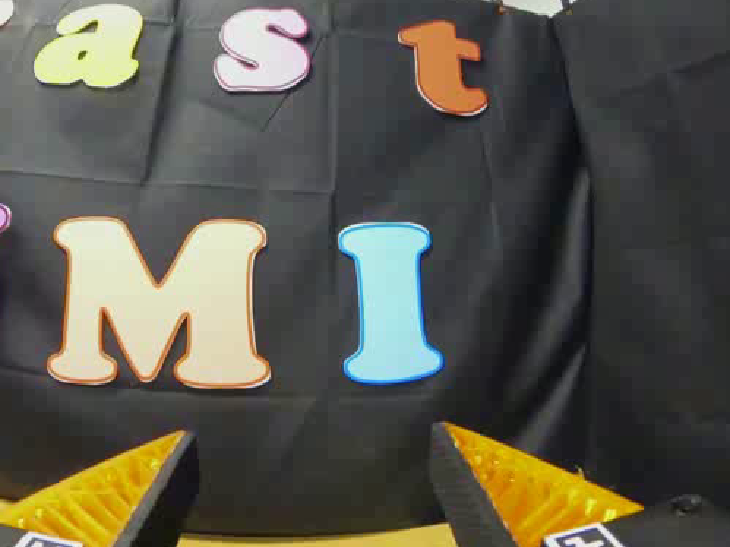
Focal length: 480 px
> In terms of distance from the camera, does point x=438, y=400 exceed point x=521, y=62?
nope
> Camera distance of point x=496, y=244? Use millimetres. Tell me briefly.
I'd say 834 mm.
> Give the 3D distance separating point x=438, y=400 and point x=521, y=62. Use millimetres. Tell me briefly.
They're about 842 mm apart.
